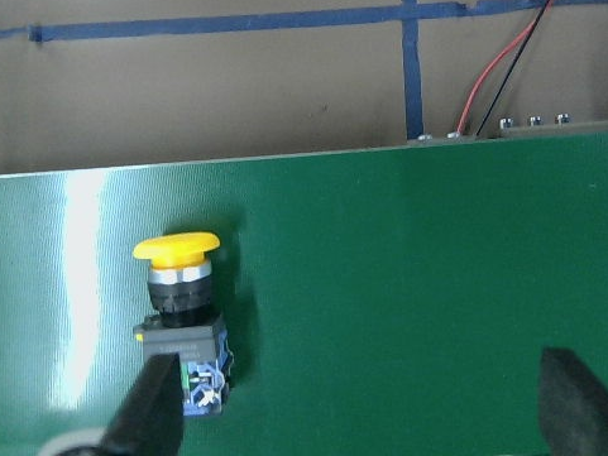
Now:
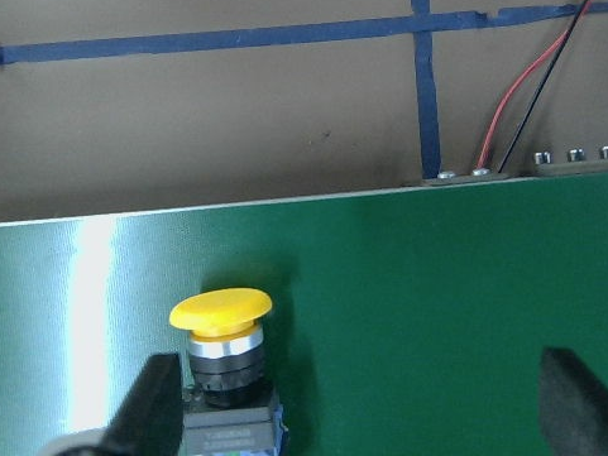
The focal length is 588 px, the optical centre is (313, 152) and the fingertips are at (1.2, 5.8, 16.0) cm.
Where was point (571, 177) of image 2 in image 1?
[530, 137]
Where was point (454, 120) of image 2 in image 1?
[436, 97]
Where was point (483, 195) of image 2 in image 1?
[452, 154]
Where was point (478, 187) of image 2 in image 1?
[448, 147]
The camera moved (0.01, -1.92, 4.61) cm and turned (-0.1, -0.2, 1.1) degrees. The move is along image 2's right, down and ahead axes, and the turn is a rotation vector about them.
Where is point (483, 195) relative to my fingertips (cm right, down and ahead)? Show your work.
Same point in image 1: (452, 154)
Lens distortion: small
Without the rotation = (452, 154) rotated by (0.1, 0.2, -1.1) degrees = (454, 150)
Disparity in y = 150 - 195 = -45 px
Pixels from centre = 150 - 152 = -2 px
Depth = (focal length * move down - pixels from centre * move ahead) / disparity = (588 * (-1.92) - (-2) * 4.61) / (-45) = (-1128.96 - (-9.22)) / (-45) = -1119.74 / (-45) = 24.9 cm
Right of the camera = (x - centre x) * depth / focal length = (483 - 313) * 24.9 / 588 = 7.2 cm
Down from the camera = (y - centre y) * depth / focal length = (195 - 152) * 24.9 / 588 = 1.8 cm
Offset = (right, down, depth) - fingertips = (7.2, 1.8, 24.9) - (1.2, 5.8, 16.0) = (6.0, -4.0, 8.9) cm
Would the fingertips close on that exact spot? no
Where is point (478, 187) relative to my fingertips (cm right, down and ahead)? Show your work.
Same point in image 1: (448, 147)
Lens distortion: small
Without the rotation = (448, 147) rotated by (0.1, 0.2, -1.1) degrees = (450, 143)
Disparity in y = 143 - 187 = -44 px
Pixels from centre = 143 - 152 = -9 px
Depth = (focal length * move down - pixels from centre * move ahead) / disparity = (588 * (-1.92) - (-9) * 4.61) / (-44) = (-1128.96 - (-41.49)) / (-44) = -1087.47 / (-44) = 24.7 cm
Right of the camera = (x - centre x) * depth / focal length = (478 - 313) * 24.7 / 588 = 6.9 cm
Down from the camera = (y - centre y) * depth / focal length = (187 - 152) * 24.7 / 588 = 1.5 cm
Offset = (right, down, depth) - fingertips = (6.9, 1.5, 24.7) - (1.2, 5.8, 16.0) = (5.7, -4.3, 8.7) cm
Would the fingertips close on that exact spot? no
